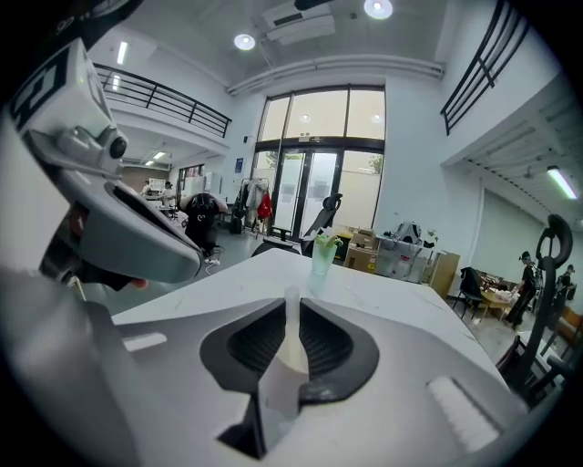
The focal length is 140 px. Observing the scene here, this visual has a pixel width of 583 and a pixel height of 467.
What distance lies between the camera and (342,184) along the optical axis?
282.3 centimetres

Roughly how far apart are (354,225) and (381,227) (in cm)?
59.5

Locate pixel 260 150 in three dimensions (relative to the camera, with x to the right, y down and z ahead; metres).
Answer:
(-0.956, -2.326, 3.532)

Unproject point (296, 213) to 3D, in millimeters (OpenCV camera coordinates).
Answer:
(71, -436, 3341)

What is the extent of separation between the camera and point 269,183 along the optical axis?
3.535 metres

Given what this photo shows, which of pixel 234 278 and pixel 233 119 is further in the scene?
pixel 233 119

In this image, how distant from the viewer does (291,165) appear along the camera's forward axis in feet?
10.716

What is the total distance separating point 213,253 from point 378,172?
11.420 ft

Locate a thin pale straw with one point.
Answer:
(290, 329)

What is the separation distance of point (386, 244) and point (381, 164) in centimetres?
168.0

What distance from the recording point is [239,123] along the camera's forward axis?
3483 millimetres

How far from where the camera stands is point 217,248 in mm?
2337

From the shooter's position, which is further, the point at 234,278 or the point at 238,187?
the point at 238,187

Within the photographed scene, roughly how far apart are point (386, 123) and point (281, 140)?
2496 millimetres

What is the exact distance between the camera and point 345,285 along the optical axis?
376 mm

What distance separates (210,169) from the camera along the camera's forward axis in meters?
4.207

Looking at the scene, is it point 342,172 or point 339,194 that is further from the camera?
point 342,172

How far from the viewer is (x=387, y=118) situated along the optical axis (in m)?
1.921
